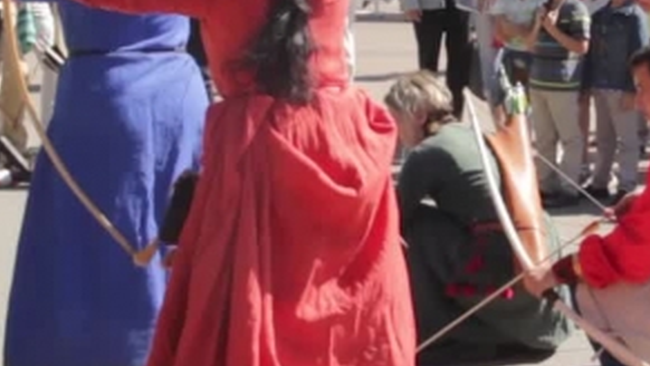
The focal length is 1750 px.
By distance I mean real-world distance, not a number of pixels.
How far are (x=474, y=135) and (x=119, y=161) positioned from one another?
3.92 ft

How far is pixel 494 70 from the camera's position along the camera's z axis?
9.71 meters

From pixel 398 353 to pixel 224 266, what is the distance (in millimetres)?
539

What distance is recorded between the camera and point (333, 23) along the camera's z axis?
15.3 ft

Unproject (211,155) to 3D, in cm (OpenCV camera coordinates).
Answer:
(-30, -7, 463)

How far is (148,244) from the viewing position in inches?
220

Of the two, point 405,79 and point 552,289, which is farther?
point 405,79

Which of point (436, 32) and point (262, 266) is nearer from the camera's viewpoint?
point (262, 266)

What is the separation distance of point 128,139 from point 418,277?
3.82 ft

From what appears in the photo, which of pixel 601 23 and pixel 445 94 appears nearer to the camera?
pixel 445 94

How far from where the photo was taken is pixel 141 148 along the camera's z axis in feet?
18.4

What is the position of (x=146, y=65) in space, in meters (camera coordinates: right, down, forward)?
(-0.57, -0.38, 5.69)

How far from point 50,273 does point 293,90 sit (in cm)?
143

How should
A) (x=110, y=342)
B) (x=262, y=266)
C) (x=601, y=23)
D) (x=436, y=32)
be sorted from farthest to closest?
(x=436, y=32) > (x=601, y=23) > (x=110, y=342) > (x=262, y=266)

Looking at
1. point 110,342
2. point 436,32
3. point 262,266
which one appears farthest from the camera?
point 436,32

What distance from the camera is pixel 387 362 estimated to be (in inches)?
184

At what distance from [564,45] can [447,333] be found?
10.6 ft

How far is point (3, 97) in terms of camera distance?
34.6 feet

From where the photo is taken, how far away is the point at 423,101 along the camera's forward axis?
6.12m

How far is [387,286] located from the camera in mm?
4714

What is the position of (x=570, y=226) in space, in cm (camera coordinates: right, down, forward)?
(120, 21, 852)

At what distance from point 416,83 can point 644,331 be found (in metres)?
1.43

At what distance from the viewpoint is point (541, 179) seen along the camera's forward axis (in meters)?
9.42
